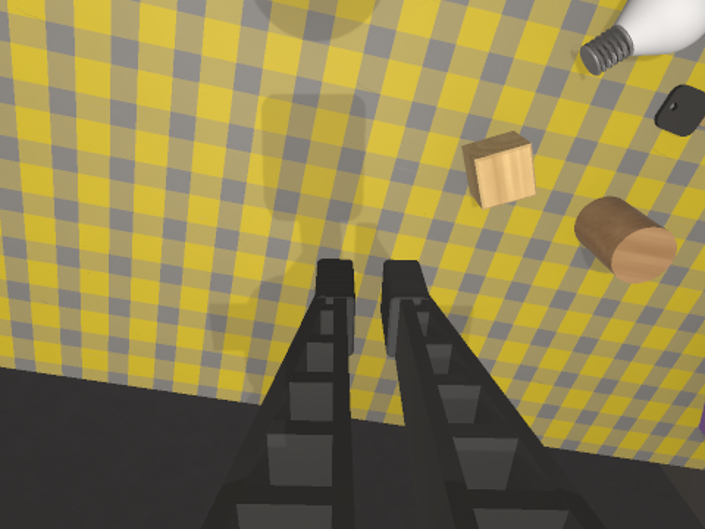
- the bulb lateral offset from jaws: right by 5.2 inches
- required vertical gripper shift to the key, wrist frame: up by 0.7 inches
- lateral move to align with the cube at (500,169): right by 3.0 inches
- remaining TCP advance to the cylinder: 4.5 inches
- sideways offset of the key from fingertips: right by 7.2 inches
